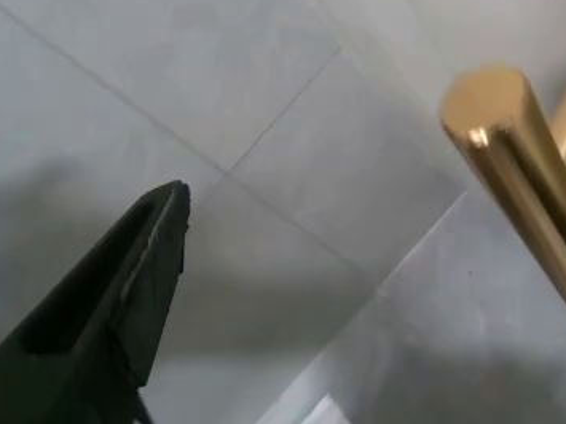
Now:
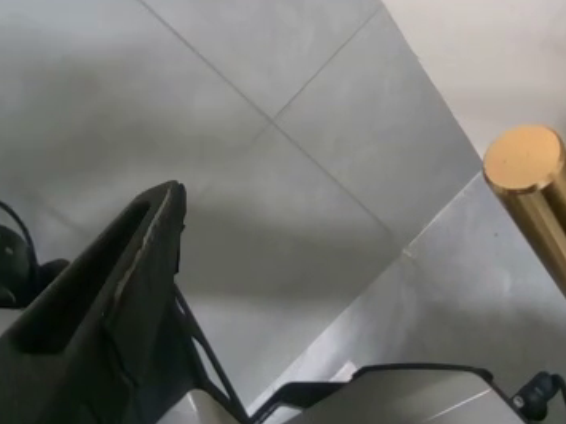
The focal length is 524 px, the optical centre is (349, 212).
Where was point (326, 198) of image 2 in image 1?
[292, 245]
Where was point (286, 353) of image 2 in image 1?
[255, 406]
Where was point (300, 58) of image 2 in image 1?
[255, 107]
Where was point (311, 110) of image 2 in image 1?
[270, 159]
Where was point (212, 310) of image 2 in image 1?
[179, 365]
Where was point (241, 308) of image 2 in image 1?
[210, 361]
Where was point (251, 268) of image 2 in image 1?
[218, 320]
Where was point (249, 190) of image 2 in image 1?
[210, 242]
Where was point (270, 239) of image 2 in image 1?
[236, 290]
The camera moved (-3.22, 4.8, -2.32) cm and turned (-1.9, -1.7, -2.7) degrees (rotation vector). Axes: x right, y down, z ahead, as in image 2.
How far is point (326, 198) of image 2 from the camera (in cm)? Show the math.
Match in image 1: (292, 245)
Lens distortion: small
With the camera's turn undone = (292, 245) rotated by (1.9, 1.7, 2.7) degrees = (307, 225)
Parallax in y = 225 - 198 = 27 px
Pixels from centre = 225 - 212 = 13 px
Depth = (focal length × move down - pixels from centre × move ahead) / parallax = (524 × 4.8 - 13 × (-2.32)) / 27 = (2515.2 - (-30.16)) / 27 = 2545.36 / 27 = 94.3 cm
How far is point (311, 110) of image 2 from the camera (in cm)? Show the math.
Match in image 1: (270, 159)
Lens distortion: small
With the camera's turn undone = (270, 159) rotated by (1.9, 1.7, 2.7) degrees = (289, 138)
Parallax in y = 138 - 110 = 28 px
Pixels from centre = 138 - 212 = -74 px
Depth = (focal length × move down - pixels from centre × move ahead) / parallax = (524 × 4.8 - (-74) × (-2.32)) / 28 = (2515.2 - 171.68) / 28 = 2343.52 / 28 = 83.7 cm
